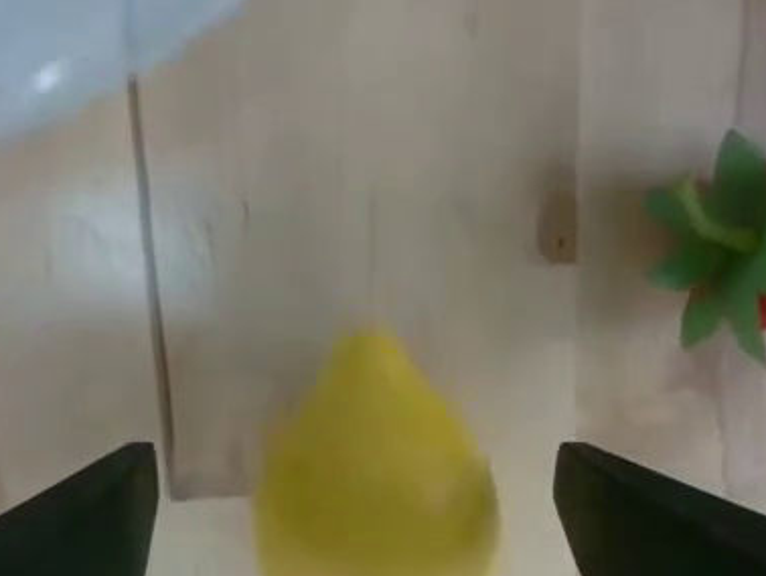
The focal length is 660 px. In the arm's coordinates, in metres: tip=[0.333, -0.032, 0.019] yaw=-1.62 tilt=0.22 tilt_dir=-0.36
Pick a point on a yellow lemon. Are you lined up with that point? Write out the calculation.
Yellow lemon: at (379, 510)
Going straight down, the gripper lands at: (378, 470)
Offset right in the picture ~ -0.001 m
Offset up in the picture ~ -0.005 m
Picture right, in the arm's axes = (cos(yaw), sin(yaw)) = (cos(-1.62), sin(-1.62)) = (-0.049, -0.999)
Picture up, in the arm's axes = (-sin(yaw), cos(yaw)) = (0.999, -0.049)
Move = offset right * picture right + offset up * picture up = -0.001 * (-0.049, -0.999) + (-0.005) * (0.999, -0.049) = (-0.005, 0.001) m
Goal = tip + move = (0.333, -0.032) + (-0.005, 0.001) = (0.328, -0.031) m
Length of the move = sqrt((-0.005)**2 + 0.001**2) = 0.005 m
Lined up (within 0.02 m)? 0.005 < 0.02, so yes
